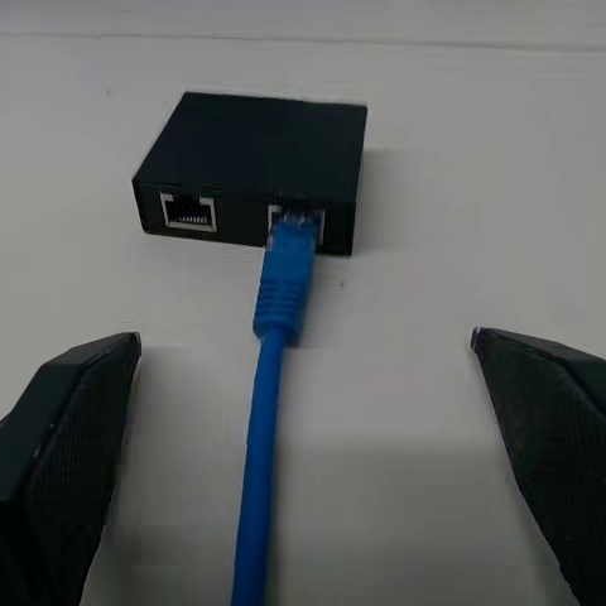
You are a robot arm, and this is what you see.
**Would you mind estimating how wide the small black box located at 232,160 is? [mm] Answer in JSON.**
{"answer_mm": 55}

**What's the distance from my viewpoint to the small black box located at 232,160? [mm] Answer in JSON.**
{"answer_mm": 128}

